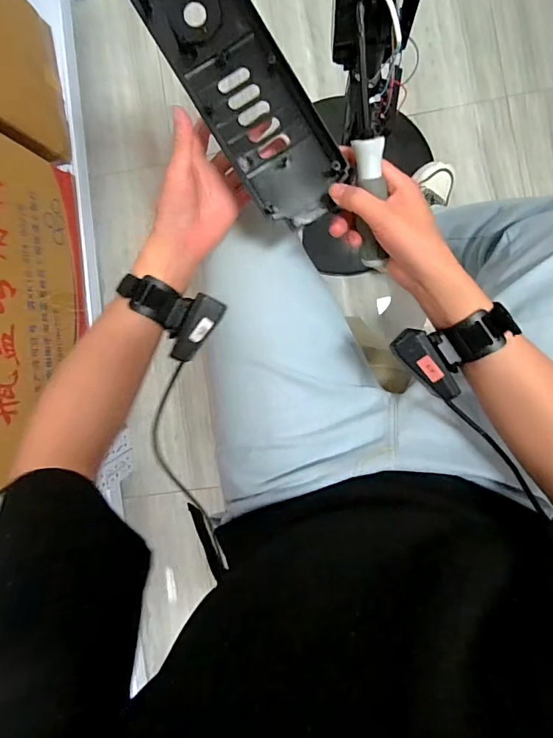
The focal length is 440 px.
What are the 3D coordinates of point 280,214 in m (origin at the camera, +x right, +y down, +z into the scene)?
(0.004, -0.146, 0.390)

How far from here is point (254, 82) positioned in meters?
0.379

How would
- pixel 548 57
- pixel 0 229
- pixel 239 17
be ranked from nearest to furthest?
pixel 239 17
pixel 0 229
pixel 548 57

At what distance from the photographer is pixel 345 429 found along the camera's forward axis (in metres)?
0.488

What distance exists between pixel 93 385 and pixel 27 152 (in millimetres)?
641

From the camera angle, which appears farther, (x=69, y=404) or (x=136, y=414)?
(x=136, y=414)

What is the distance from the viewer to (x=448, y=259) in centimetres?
36.2

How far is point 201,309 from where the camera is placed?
42.3 centimetres

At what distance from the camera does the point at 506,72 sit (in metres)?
0.978

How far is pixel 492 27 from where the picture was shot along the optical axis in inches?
38.62

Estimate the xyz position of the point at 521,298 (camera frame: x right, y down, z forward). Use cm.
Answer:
(28.8, -8.5, 50.4)

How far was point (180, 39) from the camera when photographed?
1.210ft

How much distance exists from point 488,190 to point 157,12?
884 mm

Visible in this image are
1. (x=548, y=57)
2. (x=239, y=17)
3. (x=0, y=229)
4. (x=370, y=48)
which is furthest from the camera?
(x=548, y=57)

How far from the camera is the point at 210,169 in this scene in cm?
41.6

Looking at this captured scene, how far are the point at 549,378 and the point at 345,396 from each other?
20.7cm

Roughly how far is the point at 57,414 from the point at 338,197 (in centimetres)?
30.0

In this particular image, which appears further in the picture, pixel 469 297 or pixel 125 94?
pixel 125 94

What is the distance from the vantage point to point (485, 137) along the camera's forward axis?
985 mm

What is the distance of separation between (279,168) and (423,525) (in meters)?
0.363

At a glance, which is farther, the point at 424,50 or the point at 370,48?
the point at 424,50

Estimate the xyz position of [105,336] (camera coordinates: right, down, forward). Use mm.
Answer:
(-154, -32, 394)

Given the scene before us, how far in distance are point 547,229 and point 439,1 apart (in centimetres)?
88.6
